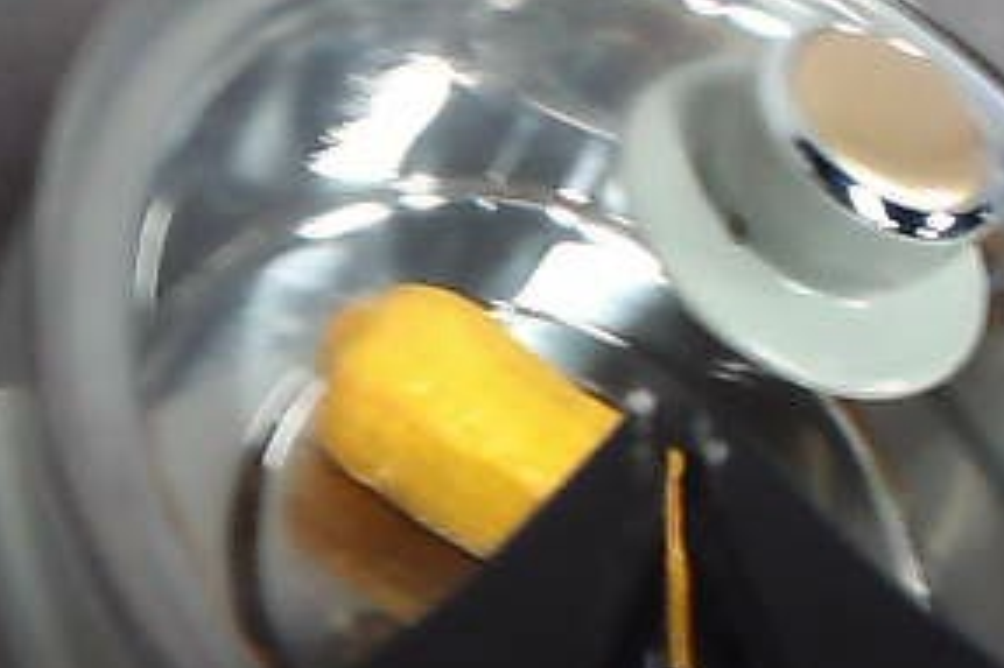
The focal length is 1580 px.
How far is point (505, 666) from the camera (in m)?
0.09
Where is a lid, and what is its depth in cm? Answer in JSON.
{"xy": [708, 145], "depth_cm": 26.3}
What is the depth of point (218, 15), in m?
0.30
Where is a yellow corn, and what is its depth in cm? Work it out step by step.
Pixel: (446, 410)
Edges: (383, 490), (505, 333)
Apparent size = √((505 − 383)² + (490 − 333)²) = 199 px
Physical size ≈ 4.0 cm
Depth = focal length × physical size / apparent size = 1580 × 4.0 / 199 = 31.8 cm
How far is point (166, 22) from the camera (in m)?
0.28
